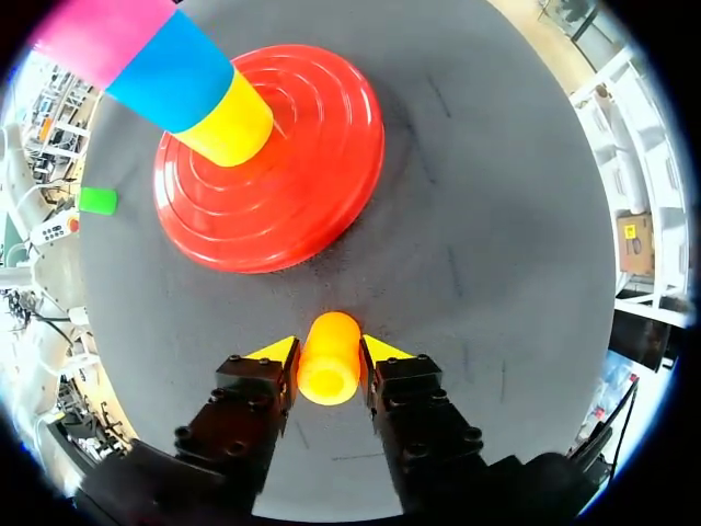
1. What distance is there between the surface at (337, 415) and the orange cylinder near (329, 355) in mm?
About 89 mm, straight-line.
2. What distance is there between the surface at (473, 143) and the surface at (237, 384) in mm?
About 180 mm, straight-line.
3. What distance is there between the surface at (468, 415) and the surface at (530, 241) in mm?
About 134 mm, straight-line.
4. What distance is there between the surface at (406, 175) and the surface at (223, 274) in mm?
About 134 mm, straight-line.
5. Which is farther out, the surface at (473, 143) or the orange cylinder near (329, 355)?
The farther one is the surface at (473, 143).
6. which is nearer, the surface at (237, 384) or the surface at (337, 415)
Should be the surface at (237, 384).
7. Looking at this photo, what's the depth of the surface at (406, 175) in mm?
127 mm from the camera.
8. I want to know how far the surface at (468, 415) is from the camera. Measure in mm.
It's roughly 122 mm from the lens.
